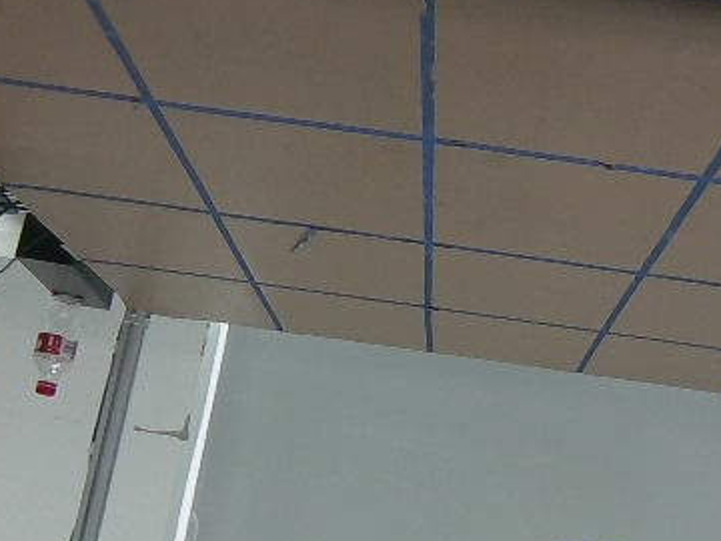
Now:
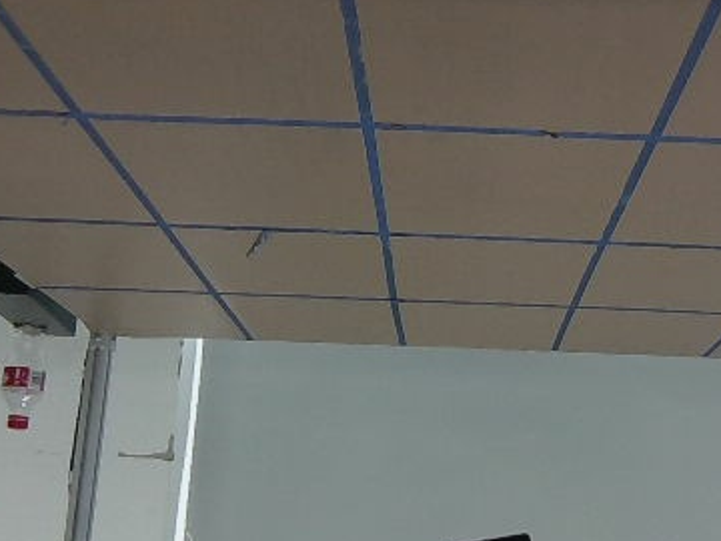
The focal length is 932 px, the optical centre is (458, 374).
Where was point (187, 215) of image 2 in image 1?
[239, 206]
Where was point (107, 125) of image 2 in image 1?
[175, 113]
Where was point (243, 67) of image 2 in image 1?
[316, 72]
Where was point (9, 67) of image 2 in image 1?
[90, 49]
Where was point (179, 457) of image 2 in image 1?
[193, 437]
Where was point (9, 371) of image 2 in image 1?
[42, 338]
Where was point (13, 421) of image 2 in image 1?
[41, 387]
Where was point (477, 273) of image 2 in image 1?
[514, 290]
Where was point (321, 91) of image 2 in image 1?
[388, 102]
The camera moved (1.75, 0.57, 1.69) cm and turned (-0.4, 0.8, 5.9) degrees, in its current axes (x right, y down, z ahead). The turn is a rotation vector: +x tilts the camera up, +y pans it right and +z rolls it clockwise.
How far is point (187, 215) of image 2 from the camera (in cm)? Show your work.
In image 1: (239, 206)
Lens distortion: small
Corrected for the turn = (239, 206) rotated by (0.4, -0.8, -5.9) degrees = (208, 223)
Disparity in x = 208 − 187 = 21 px
Pixels from centre = 208 − 458 = -250 px
Depth = (focal length × move right − pixels from centre × move ahead) / disparity = (932 × 1.75 − (-250) × 1.69) / 21 = (1631 − (-422.5)) / 21 = 2053.5 / 21 = 97.8 cm
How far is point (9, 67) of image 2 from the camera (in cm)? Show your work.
In image 1: (90, 49)
Lens distortion: small
Corrected for the turn = (90, 49) rotated by (0.4, -0.8, -5.9) degrees = (42, 80)
Disparity in x = 42 − 9 = 33 px
Pixels from centre = 42 − 458 = -416 px
Depth = (focal length × move right − pixels from centre × move ahead) / disparity = (932 × 1.75 − (-416) × 1.69) / 33 = (1631 − (-703.04)) / 33 = 2334.04 / 33 = 70.7 cm
